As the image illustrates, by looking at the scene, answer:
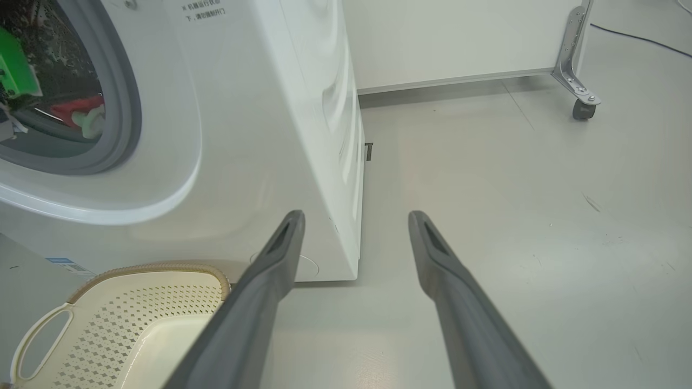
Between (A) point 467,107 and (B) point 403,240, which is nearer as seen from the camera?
(B) point 403,240

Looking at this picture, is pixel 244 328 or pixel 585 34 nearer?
pixel 244 328

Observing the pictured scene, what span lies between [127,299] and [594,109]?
1030 millimetres

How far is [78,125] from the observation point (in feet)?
1.064

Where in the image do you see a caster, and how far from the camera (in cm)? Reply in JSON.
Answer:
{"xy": [581, 108], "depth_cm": 60.6}

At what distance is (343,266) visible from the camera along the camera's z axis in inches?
15.55

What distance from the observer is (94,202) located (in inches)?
13.24

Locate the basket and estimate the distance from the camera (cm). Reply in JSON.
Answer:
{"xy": [151, 302], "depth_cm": 43.9}

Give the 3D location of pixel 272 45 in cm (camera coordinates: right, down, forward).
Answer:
(-5.1, -11.8, 18.3)

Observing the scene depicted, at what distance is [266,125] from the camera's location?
0.223 metres

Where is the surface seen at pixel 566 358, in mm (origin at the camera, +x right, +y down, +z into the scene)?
(274, 180, 315)

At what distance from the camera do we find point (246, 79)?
19.6cm

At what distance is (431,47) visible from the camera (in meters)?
0.681

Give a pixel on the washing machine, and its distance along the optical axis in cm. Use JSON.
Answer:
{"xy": [244, 134], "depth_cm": 23.1}

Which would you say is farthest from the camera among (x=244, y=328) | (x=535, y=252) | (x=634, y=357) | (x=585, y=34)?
(x=585, y=34)

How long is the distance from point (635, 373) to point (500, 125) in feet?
1.872

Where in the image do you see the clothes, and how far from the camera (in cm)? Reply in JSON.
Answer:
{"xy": [75, 108], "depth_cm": 33.7}

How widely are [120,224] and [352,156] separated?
36.0 cm

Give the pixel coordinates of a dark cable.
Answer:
(637,37)

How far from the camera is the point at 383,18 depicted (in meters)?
0.643

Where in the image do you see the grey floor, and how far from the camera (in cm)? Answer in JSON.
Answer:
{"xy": [513, 215], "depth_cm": 47.8}

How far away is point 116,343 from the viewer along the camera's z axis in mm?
418

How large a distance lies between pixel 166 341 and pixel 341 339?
0.298 m
